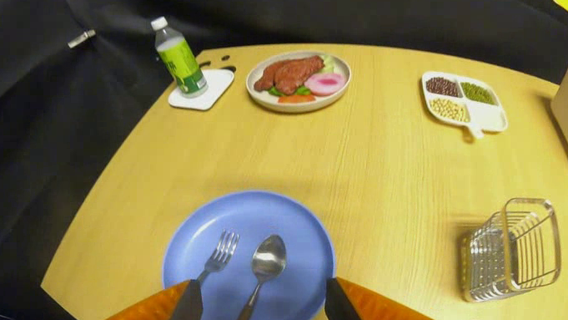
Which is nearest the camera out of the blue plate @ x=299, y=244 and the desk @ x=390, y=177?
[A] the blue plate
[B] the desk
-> [A] the blue plate
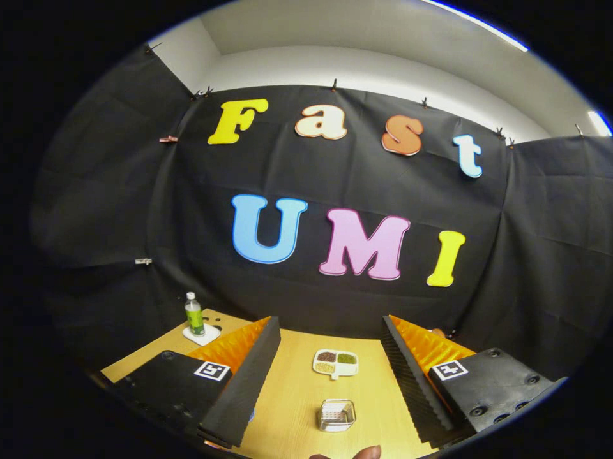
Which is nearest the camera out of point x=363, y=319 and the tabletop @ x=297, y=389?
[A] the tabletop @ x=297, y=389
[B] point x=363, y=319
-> [A] the tabletop @ x=297, y=389
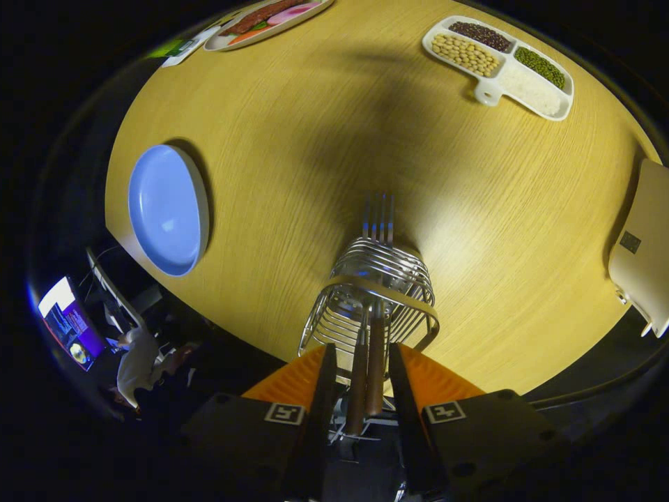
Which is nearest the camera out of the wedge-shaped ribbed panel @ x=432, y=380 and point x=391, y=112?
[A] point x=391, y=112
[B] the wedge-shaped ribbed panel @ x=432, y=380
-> [B] the wedge-shaped ribbed panel @ x=432, y=380
